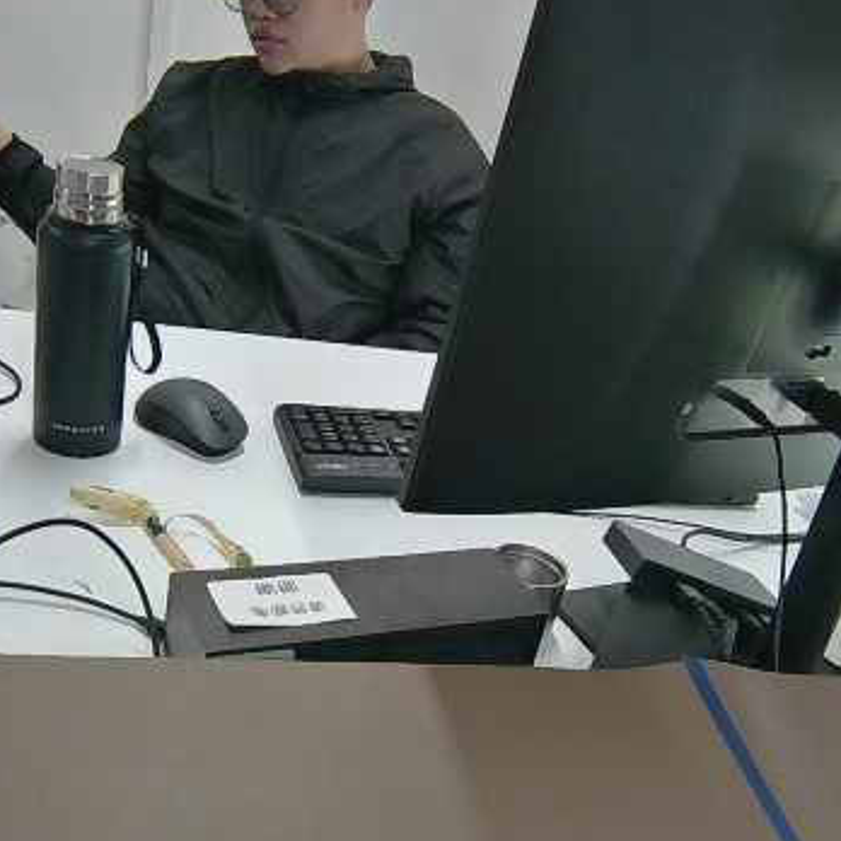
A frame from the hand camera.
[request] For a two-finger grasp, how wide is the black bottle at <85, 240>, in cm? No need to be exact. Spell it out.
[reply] seven centimetres
